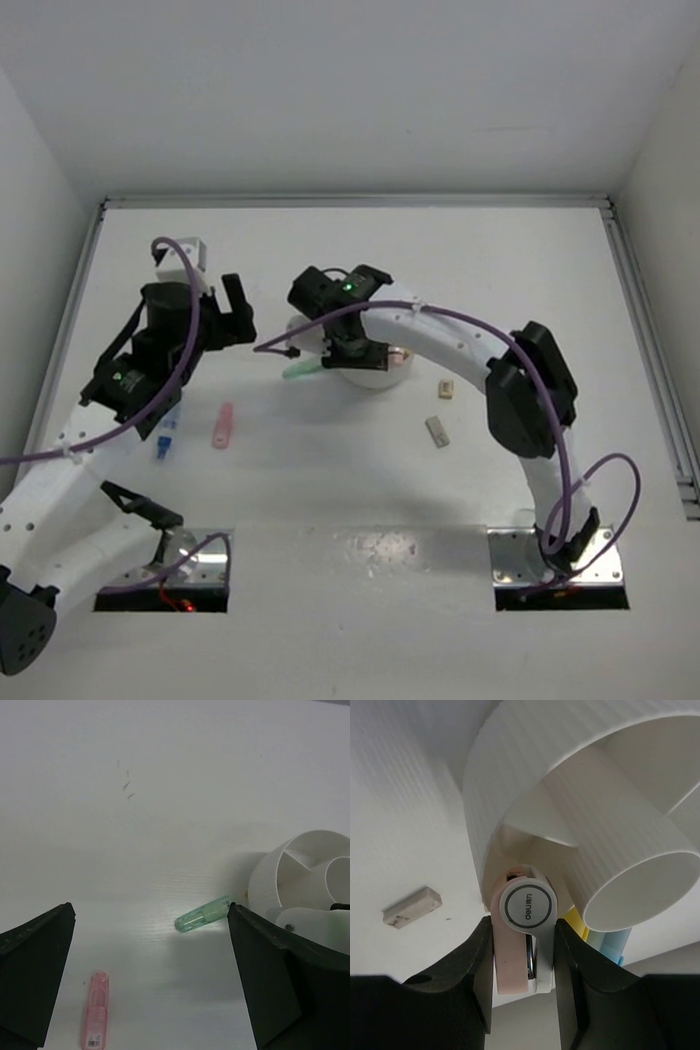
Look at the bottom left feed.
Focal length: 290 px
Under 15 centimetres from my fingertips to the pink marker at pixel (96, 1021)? No.
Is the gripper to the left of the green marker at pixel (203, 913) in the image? Yes.
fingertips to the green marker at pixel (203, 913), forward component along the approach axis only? 4.9 inches.
